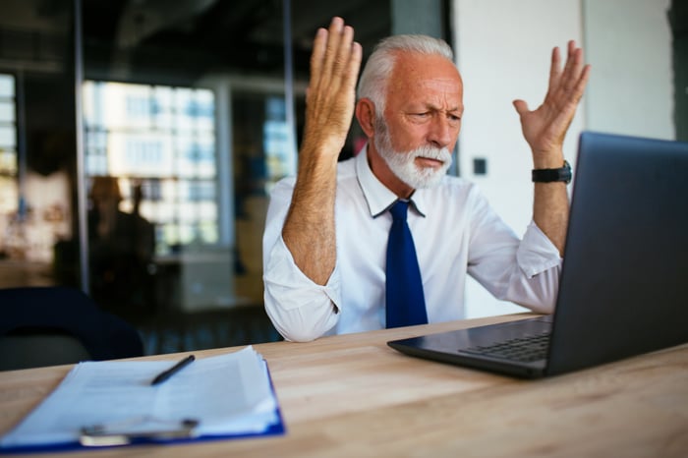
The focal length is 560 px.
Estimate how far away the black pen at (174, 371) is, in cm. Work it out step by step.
Opposite edges: (151, 385), (194, 355)
Actual size across the line of sight ≈ 7.3 cm
Apparent size = sqrt((194 - 151)^2 + (385 - 355)^2) = 52 px
Depth = focal length * actual size / apparent size = 560 * 7.3 / 52 = 78.6 cm
